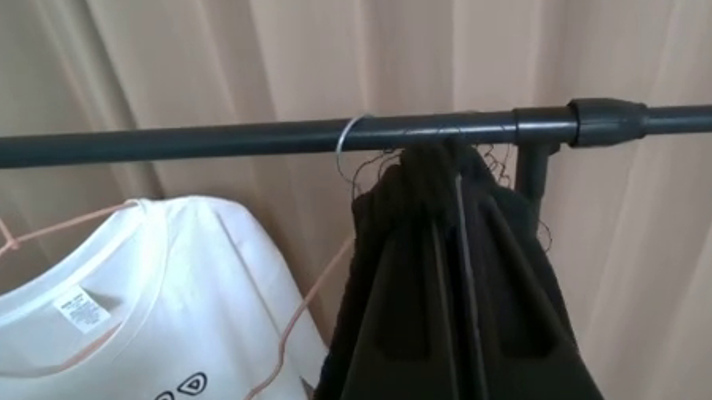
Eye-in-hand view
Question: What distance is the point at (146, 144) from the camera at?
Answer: I'd estimate 36.6 cm.

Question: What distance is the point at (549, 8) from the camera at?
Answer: I'd estimate 59.3 cm.

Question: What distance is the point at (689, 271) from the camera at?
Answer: I'd estimate 76.5 cm.

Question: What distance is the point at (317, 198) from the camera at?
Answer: I'd estimate 69.9 cm.

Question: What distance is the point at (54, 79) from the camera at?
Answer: I'd estimate 66.8 cm.

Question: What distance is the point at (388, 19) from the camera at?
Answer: I'd estimate 60.2 cm.

